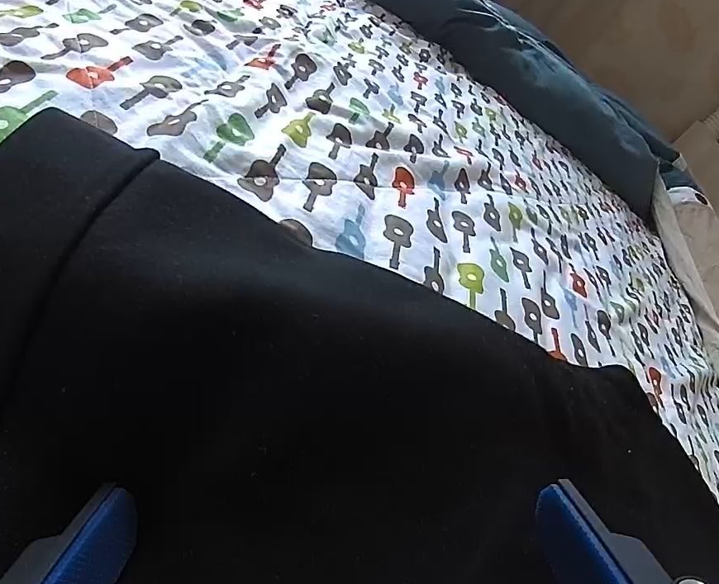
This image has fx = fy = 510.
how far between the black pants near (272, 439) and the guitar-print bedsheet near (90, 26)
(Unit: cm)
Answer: I'd say 24.9 centimetres.
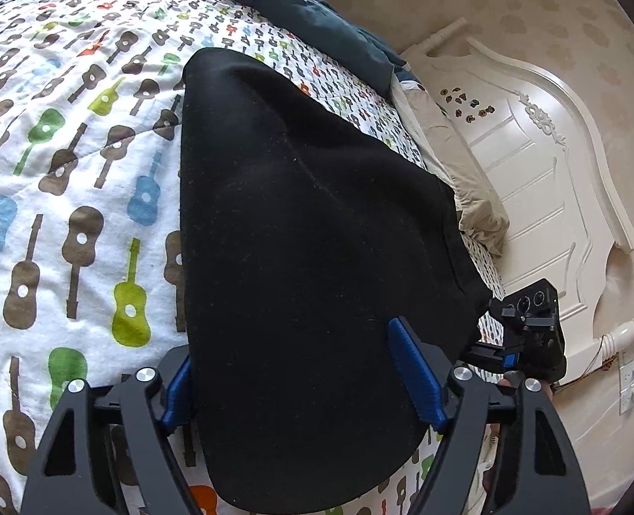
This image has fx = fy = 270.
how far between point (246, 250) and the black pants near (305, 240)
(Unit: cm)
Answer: I'd say 3.0 centimetres.
